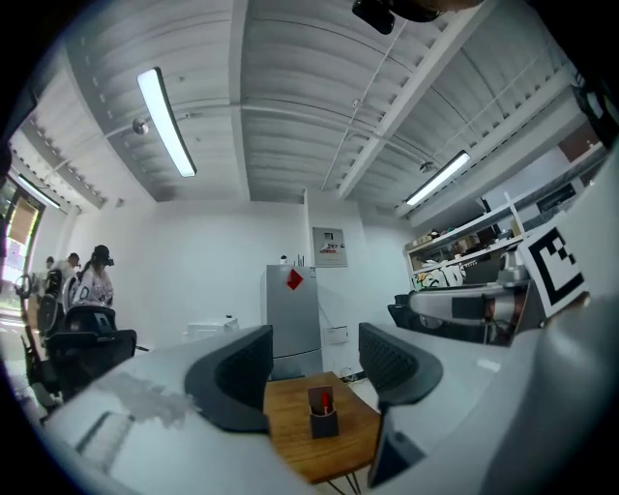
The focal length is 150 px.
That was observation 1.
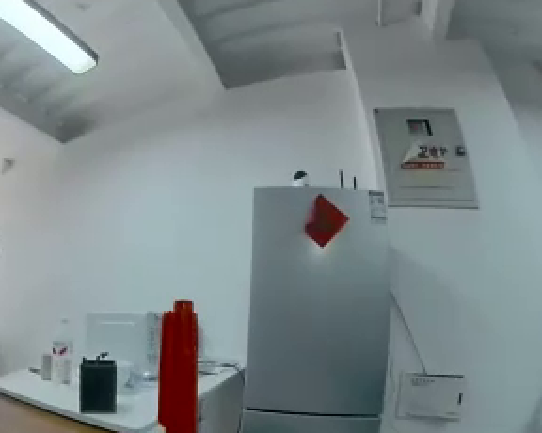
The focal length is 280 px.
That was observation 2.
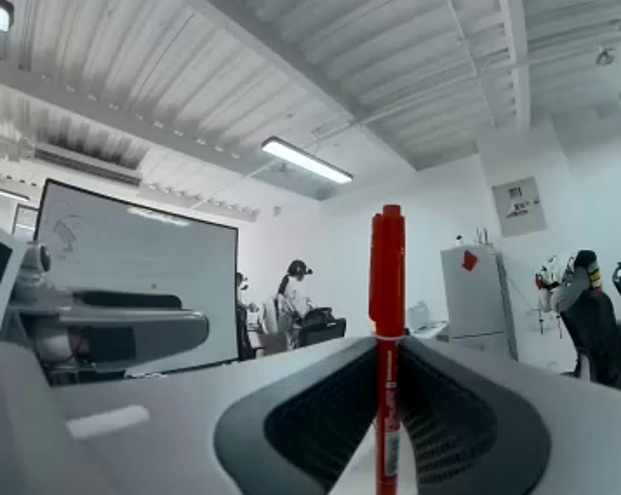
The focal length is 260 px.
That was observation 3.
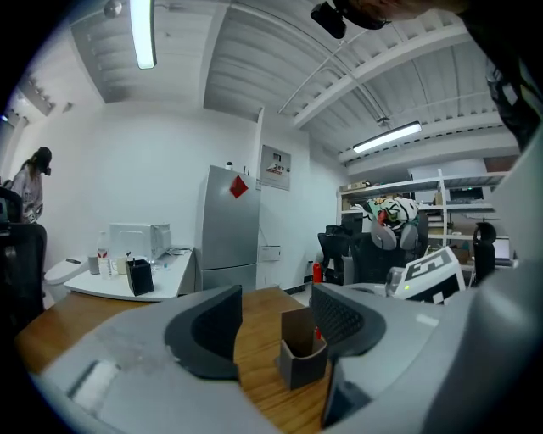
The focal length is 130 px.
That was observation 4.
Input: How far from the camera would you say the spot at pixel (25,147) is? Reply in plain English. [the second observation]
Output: Roughly 2.52 m from the viewpoint.
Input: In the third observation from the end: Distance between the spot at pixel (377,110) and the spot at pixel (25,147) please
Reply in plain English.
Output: It comes to 3.33 m.
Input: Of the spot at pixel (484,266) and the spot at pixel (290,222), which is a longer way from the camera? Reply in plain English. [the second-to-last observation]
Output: I think the spot at pixel (290,222).
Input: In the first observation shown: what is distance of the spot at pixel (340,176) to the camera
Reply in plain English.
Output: Estimated at 2.03 m.
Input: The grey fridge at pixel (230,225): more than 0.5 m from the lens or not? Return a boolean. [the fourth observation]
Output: True
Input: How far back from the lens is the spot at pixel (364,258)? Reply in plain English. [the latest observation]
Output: The camera is 0.74 m from the spot at pixel (364,258).
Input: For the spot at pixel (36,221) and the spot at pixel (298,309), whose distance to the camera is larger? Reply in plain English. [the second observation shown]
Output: The spot at pixel (36,221) is the farther one.
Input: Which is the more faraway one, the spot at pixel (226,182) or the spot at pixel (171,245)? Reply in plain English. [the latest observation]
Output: The spot at pixel (171,245) is the more distant one.
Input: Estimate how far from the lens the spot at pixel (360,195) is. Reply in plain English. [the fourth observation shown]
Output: 2.39 m.
